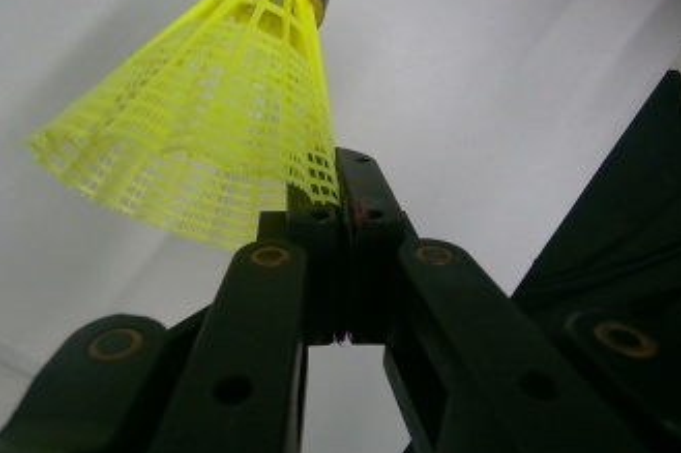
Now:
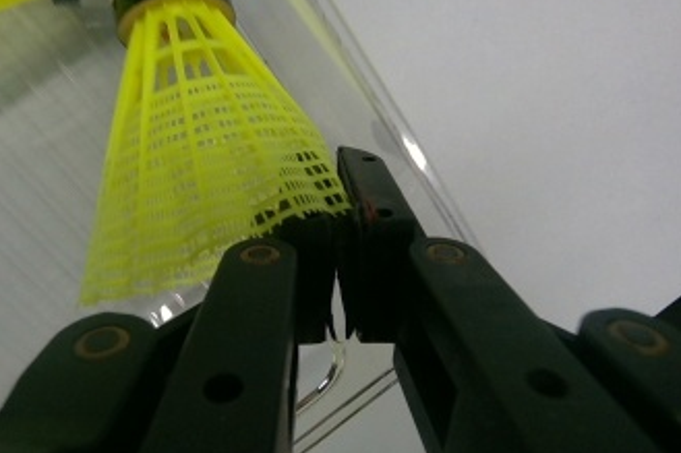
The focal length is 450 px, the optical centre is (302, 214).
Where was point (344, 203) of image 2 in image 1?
on the gripper
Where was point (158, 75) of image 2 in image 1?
moved
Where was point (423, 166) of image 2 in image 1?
hidden
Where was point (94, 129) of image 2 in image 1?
out of view
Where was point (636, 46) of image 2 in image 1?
hidden
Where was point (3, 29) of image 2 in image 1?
out of view
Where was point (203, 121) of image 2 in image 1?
moved
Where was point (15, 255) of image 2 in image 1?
out of view
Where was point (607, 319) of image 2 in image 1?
on the gripper
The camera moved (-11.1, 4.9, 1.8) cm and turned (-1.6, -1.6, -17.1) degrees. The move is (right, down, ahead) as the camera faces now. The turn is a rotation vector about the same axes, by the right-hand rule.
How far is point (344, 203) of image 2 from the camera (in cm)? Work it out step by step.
Match in image 1: it moves with the camera, so can't triangulate
Estimated depth ≈ 9.6 cm
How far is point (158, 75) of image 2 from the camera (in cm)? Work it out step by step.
Match in image 1: it moved, so can't triangulate
Estimated depth ≈ 10.0 cm
